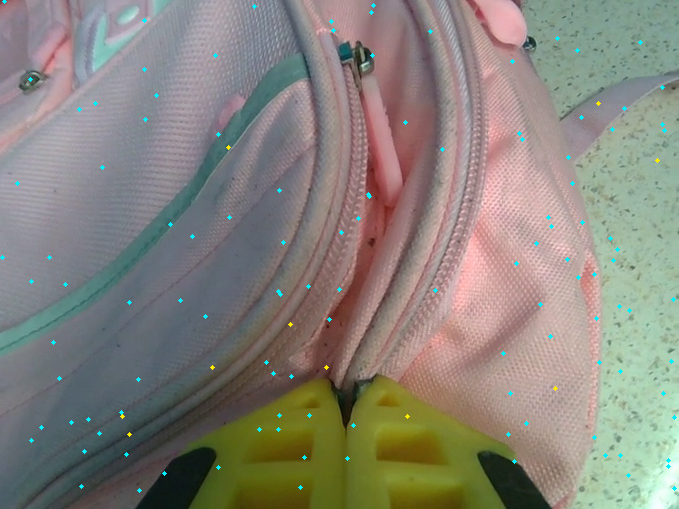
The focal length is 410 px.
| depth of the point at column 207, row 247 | 10.0 cm |
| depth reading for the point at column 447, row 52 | 9.3 cm |
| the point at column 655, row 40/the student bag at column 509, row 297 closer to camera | The student bag at column 509, row 297 |
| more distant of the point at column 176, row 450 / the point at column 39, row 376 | The point at column 39, row 376 |
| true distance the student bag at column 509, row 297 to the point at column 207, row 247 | 7.0 cm |
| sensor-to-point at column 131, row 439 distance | 9.6 cm |
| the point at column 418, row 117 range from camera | 9.3 cm |
